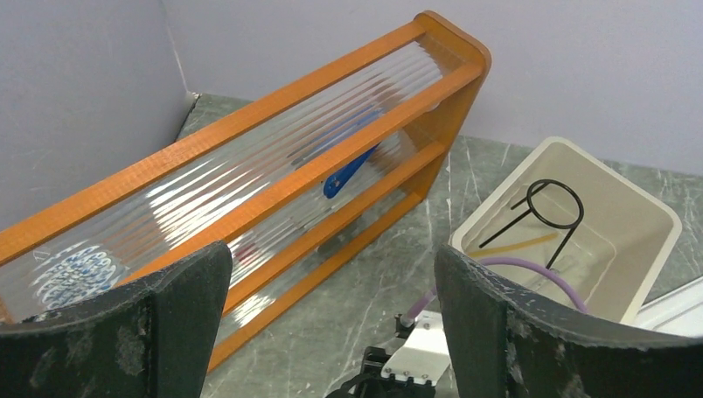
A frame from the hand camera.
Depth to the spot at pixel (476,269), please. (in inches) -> Roughly 4.3 inches from the viewpoint.
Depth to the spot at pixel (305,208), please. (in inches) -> Roughly 18.1 inches from the viewpoint.
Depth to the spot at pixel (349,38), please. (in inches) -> Roughly 24.6 inches from the viewpoint.
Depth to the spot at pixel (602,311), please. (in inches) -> Roughly 19.3 inches from the viewpoint.
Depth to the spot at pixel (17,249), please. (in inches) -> Roughly 10.2 inches from the viewpoint.
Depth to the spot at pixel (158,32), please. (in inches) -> Roughly 24.5 inches from the viewpoint.
